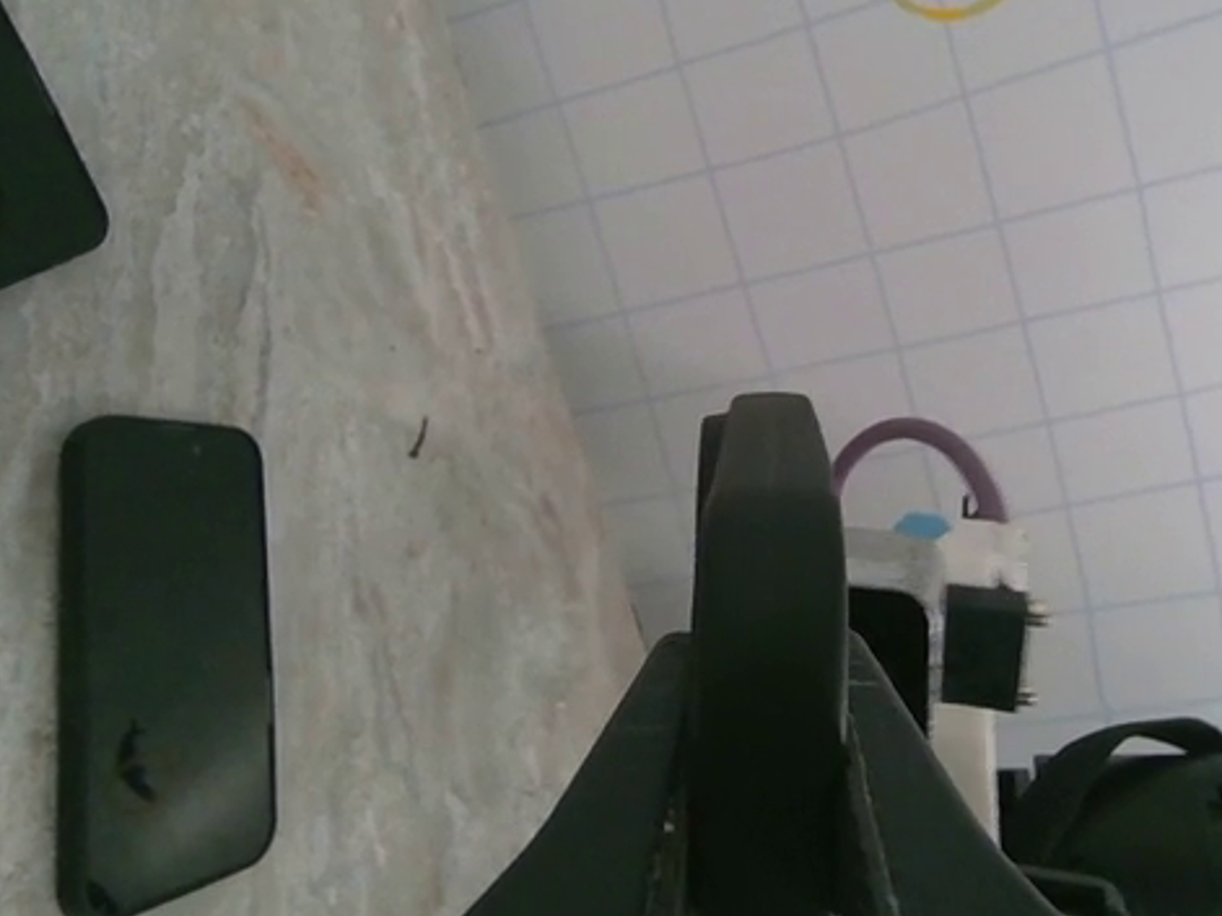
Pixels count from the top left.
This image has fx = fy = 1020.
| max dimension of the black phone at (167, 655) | 14.9 cm. |
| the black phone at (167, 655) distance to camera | 32.5 cm. |
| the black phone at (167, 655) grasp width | 7.1 cm. |
